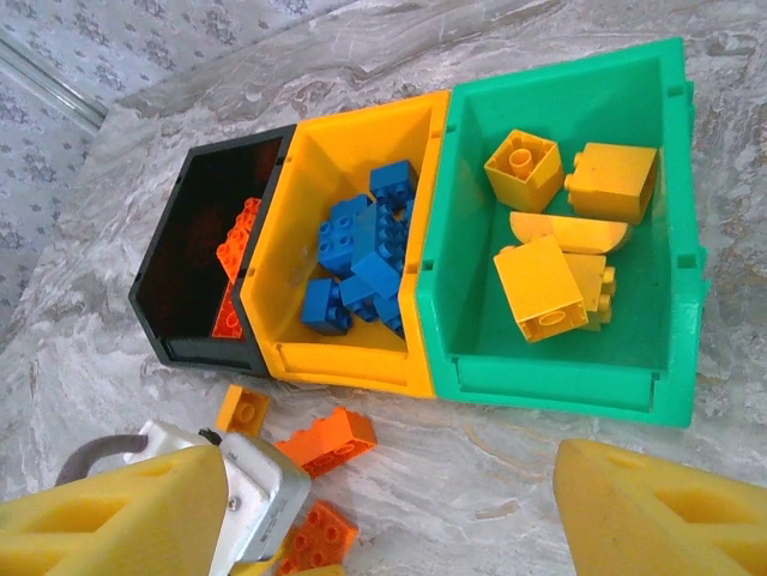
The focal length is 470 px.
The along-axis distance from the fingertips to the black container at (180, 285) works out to 0.277 m.
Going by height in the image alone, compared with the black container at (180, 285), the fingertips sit lower.
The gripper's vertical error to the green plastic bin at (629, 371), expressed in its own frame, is 0.050 m down.
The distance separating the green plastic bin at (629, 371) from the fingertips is 0.157 m.
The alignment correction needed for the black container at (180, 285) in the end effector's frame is 0.167 m left and 0.088 m down.
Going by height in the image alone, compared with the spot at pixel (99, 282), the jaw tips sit lower.
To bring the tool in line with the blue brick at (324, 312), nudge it left.
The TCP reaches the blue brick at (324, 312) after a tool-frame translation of 0.041 m left, 0.077 m down and 0.209 m forward.
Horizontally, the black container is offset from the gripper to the left.
